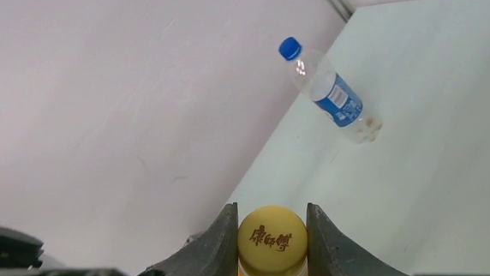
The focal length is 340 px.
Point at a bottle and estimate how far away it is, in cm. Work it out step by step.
Pixel: (314, 76)
Edge pixels: (315, 102), (341, 79)
Apparent size = √((341 − 315)² + (102 − 79)²) = 35 px
Physical size ≈ 5.5 cm
Distance from the camera = focal length × physical size / apparent size = 340 × 5.5 / 35 = 53.4 cm
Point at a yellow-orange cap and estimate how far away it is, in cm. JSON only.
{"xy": [272, 239], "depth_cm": 12.8}
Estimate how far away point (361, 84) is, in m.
0.70
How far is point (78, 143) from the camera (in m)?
0.70
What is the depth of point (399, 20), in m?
0.71
